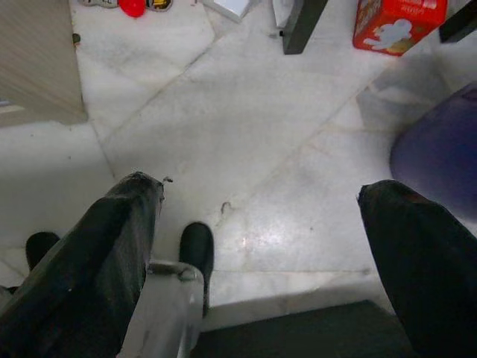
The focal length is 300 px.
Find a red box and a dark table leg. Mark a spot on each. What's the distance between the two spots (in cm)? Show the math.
Red box: pixel (399, 26), depth: about 57.7 cm
Dark table leg: pixel (302, 26), depth: about 56.5 cm
Gap across the image: about 19.1 cm
Depth gap = 57.7 - 56.5 = 1.2 cm
Total distance = sqrt(gap across the image^2 + depth gap^2) = sqrt(19.1^2 + 1.2^2) = 19.1 cm
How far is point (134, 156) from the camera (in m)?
0.638
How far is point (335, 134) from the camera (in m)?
0.664
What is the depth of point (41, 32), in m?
0.537
